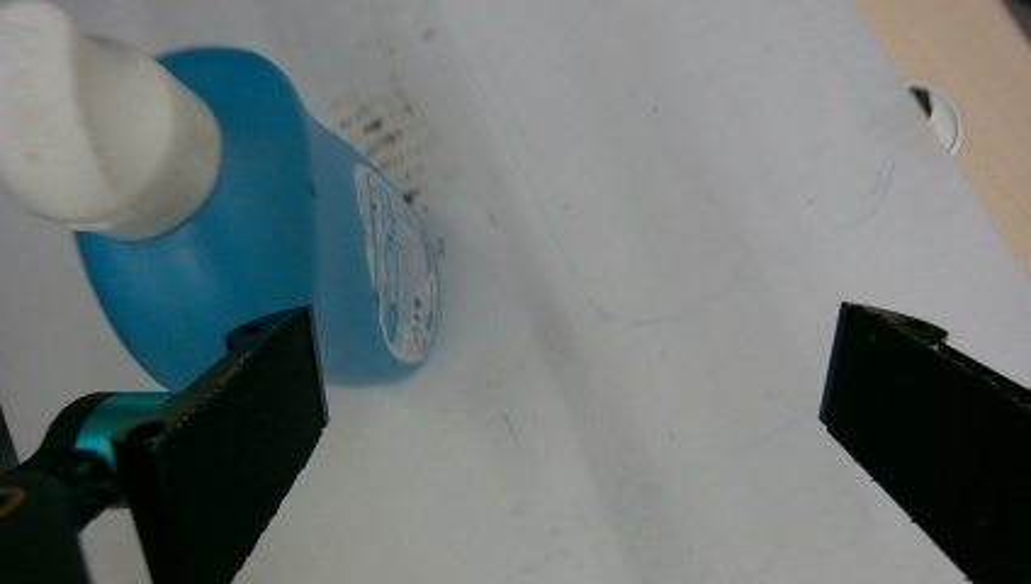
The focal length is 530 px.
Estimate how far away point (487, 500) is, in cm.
25.9
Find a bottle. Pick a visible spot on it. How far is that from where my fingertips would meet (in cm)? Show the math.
Where the fingertips would meet: pixel (556, 322), depth ≈ 11.2 cm
Bottle: pixel (241, 222), depth ≈ 11.0 cm
Ahead = object depth − fingertip depth = 11.0 − 11.2 = -0.2 cm
Right of the fingertips ≈ -6.6 cm
Down from the fingertips ≈ -2.1 cm
Straight-line distance = √(ahead² + right² + down²) = √((-0.2)² + (-6.6)² + (-2.1)²) = 6.9 cm
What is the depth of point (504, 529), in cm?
25.7
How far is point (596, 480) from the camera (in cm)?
25.8
